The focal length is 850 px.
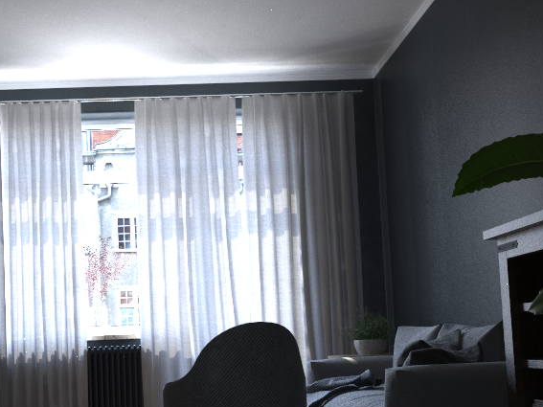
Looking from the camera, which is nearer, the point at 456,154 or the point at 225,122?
the point at 456,154

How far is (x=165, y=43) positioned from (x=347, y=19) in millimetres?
1354

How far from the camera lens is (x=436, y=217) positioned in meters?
5.92

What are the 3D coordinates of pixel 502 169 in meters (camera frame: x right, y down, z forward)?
(0.46, -0.07, 1.78)

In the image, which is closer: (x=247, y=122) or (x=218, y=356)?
(x=218, y=356)

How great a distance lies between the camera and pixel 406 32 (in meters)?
6.52

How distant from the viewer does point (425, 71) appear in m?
6.11

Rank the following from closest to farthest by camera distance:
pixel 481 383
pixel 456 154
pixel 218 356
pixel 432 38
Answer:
pixel 218 356 < pixel 481 383 < pixel 456 154 < pixel 432 38

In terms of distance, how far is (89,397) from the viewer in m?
6.63

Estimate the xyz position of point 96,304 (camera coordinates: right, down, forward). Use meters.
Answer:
(-1.46, 0.83, 6.95)

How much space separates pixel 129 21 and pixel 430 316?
9.69ft

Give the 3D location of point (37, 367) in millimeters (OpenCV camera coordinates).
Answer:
(-1859, 1301, 6560)

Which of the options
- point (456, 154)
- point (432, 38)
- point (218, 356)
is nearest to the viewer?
point (218, 356)

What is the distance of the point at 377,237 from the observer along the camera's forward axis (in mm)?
7295

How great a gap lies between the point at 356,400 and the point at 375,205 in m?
2.98

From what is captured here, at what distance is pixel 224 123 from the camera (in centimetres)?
707

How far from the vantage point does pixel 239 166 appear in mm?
7476

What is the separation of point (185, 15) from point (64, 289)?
2.37 metres

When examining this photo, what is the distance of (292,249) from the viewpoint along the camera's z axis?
22.9 ft

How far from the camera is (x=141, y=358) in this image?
6731 millimetres

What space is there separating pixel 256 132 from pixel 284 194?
565 mm

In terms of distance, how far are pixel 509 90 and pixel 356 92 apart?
8.72 ft

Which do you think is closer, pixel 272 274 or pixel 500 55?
pixel 500 55
